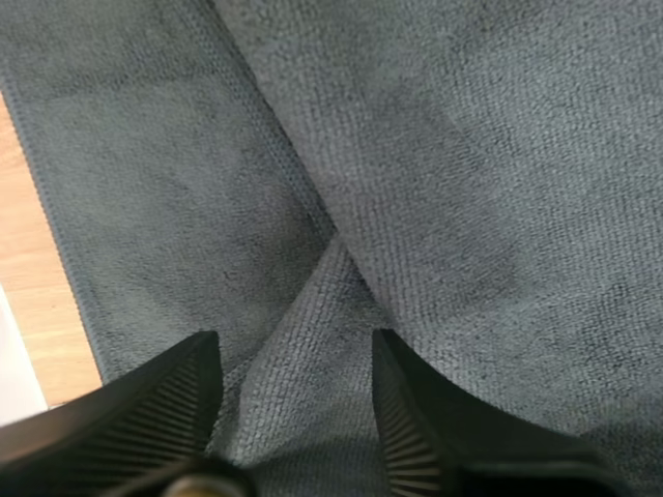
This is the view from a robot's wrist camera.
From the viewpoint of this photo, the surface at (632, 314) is 14 centimeters away.
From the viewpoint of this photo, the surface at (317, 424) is 14 centimeters away.
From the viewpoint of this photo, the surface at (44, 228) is 16 centimeters away.
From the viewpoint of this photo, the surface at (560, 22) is 12 centimeters away.
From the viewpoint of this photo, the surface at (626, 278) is 13 centimeters away.
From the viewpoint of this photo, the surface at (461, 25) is 12 centimeters away.
